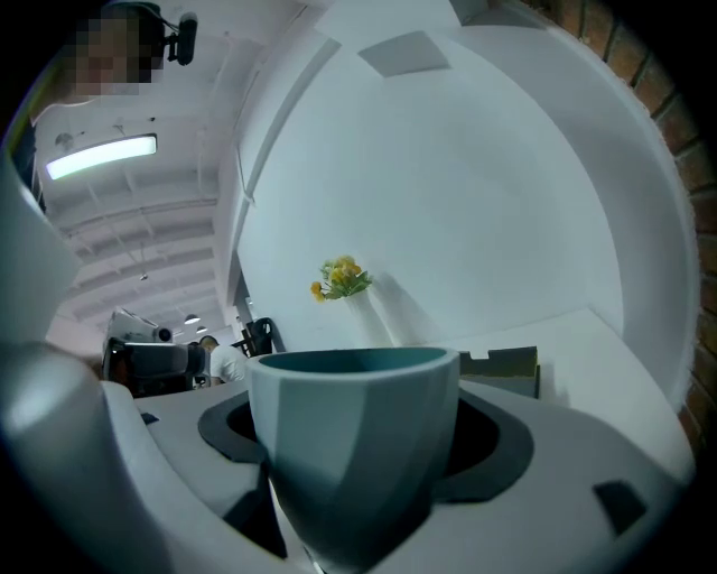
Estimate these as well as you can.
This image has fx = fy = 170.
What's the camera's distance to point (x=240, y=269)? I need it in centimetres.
Approximately 240.5 cm.
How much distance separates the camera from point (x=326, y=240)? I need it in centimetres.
Approximately 69.5 cm.
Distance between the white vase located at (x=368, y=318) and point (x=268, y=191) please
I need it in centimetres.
Approximately 108.4 cm.
